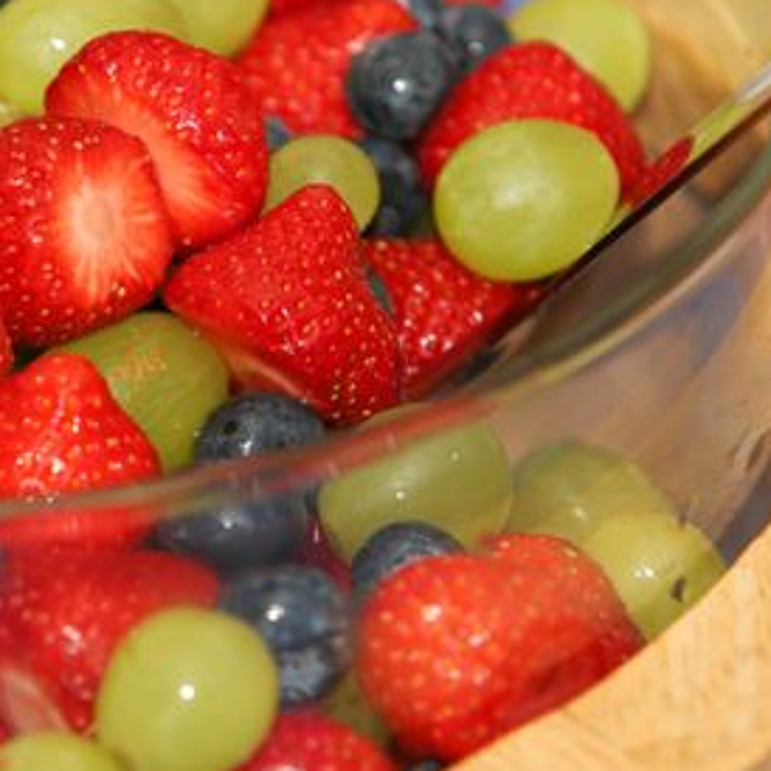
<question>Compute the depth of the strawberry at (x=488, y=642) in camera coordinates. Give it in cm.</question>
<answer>38.2</answer>
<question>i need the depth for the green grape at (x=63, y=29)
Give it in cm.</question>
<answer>47.9</answer>
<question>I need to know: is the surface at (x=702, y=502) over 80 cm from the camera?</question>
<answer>nope</answer>
